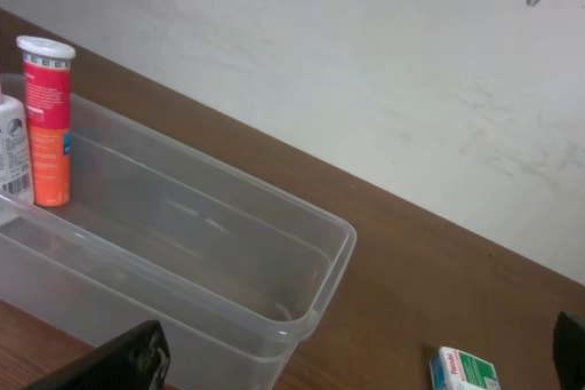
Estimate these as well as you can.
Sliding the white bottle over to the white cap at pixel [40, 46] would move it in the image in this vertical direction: up.
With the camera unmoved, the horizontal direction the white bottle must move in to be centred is right.
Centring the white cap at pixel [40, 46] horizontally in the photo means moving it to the right.
